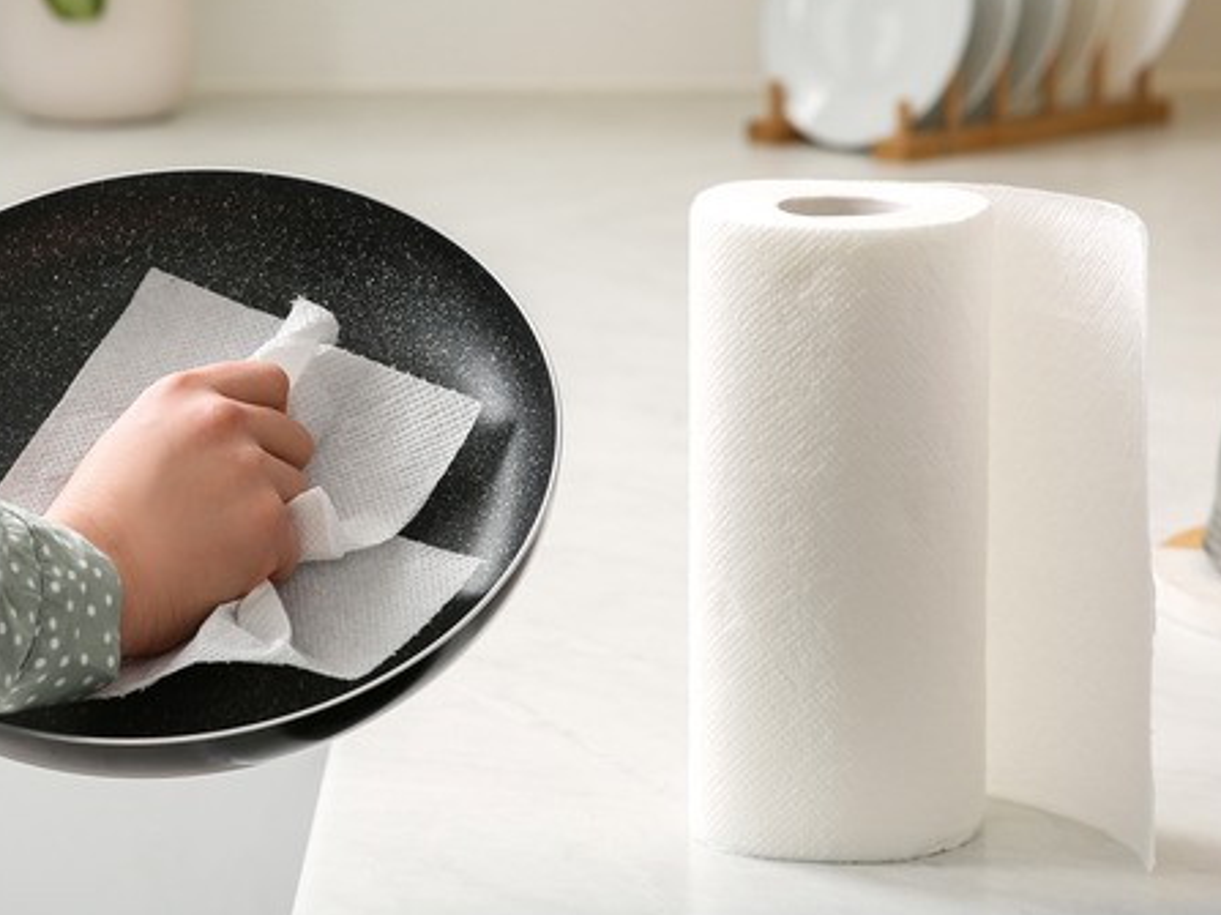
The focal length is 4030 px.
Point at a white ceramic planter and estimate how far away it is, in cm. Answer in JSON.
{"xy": [102, 45], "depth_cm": 279.6}
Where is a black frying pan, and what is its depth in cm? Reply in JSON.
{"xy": [258, 252], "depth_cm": 162.6}
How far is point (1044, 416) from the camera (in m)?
1.564
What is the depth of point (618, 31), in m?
2.973
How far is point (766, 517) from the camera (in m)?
1.530
